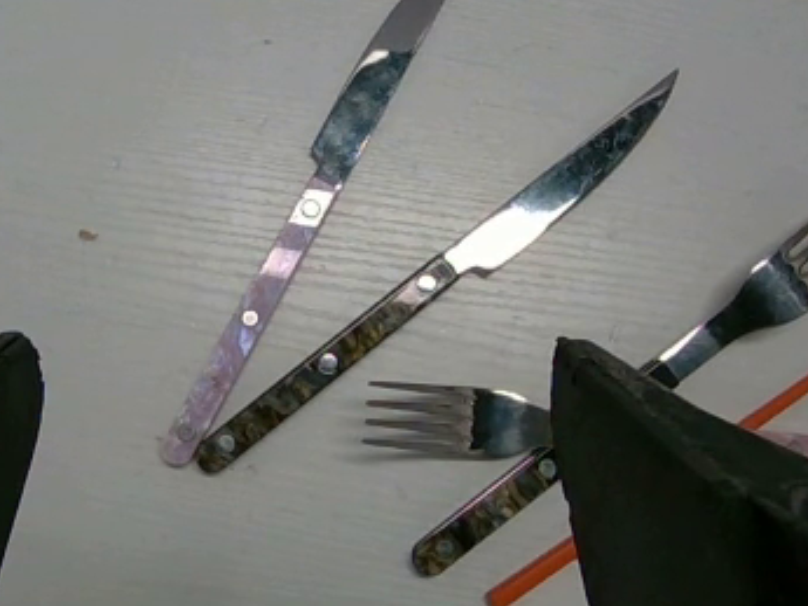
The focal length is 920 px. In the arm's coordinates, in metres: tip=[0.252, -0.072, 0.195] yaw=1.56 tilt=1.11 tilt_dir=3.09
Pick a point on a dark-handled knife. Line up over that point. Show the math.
Dark-handled knife: pixel (537, 209)
Where the gripper would land: (272, 415)
Offset right in the image ~ 0.098 m
Offset up in the image ~ 0.077 m
Image right, in the arm's axes = (cos(yaw), sin(yaw)) = (cos(1.56), sin(1.56)) = (0.011, 1.000)
Image up, in the arm's axes = (-sin(yaw), cos(yaw)) = (-1.000, 0.011)
Move = offset right * image right + offset up * image up = 0.098 * (0.011, 1.000) + 0.077 * (-1.000, 0.011) = (-0.076, 0.099) m
New position = tip + move = (0.252, -0.072) + (-0.076, 0.099) = (0.176, 0.027) m
Length of the move = sqrt((-0.076)**2 + 0.099**2) = 0.125 m
Already lined up (within 0.02 m)? 0.125 >= 0.02, so no
